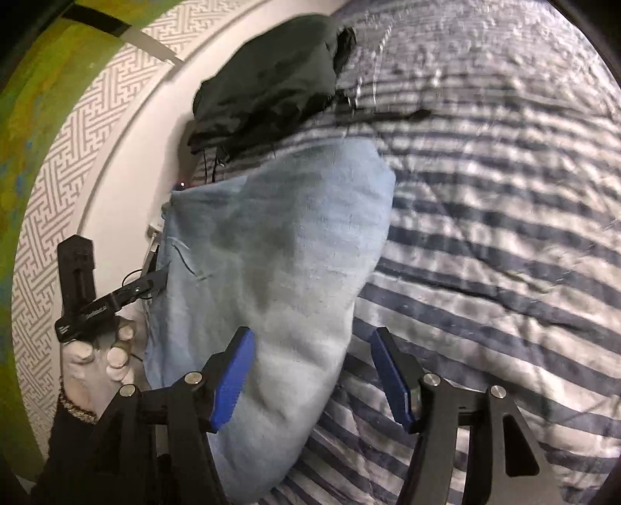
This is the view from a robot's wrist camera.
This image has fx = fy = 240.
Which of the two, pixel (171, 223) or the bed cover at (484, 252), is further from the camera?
pixel (171, 223)

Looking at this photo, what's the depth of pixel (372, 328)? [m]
about 0.128 m

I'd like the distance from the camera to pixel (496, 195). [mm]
about 99 mm

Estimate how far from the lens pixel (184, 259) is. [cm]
about 20.3 cm

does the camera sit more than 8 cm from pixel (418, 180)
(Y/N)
Y

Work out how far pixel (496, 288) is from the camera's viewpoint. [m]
about 0.091 m

